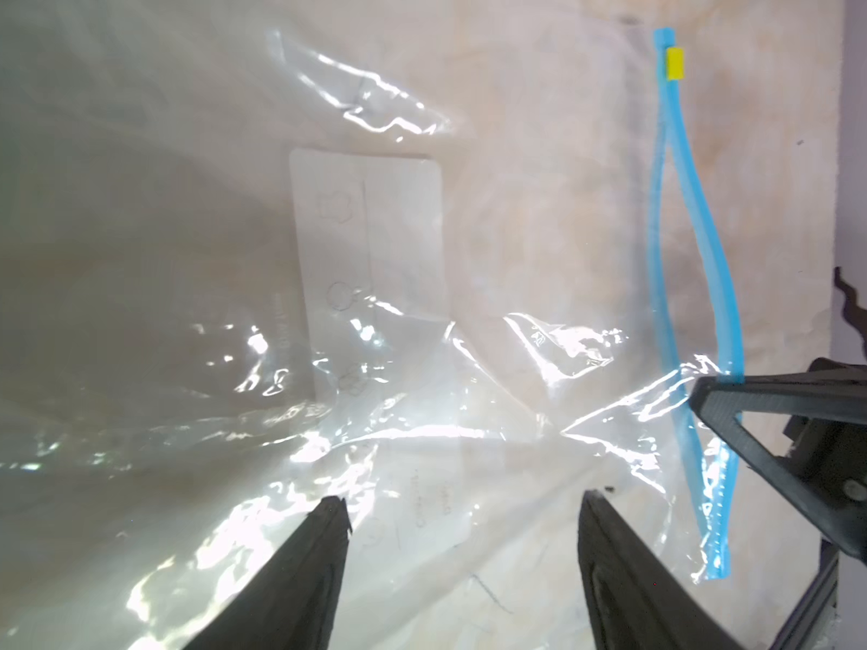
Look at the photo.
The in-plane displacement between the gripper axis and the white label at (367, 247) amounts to 0.03 metres left and 0.05 metres up.
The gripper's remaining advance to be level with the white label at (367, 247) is 0.06 metres.
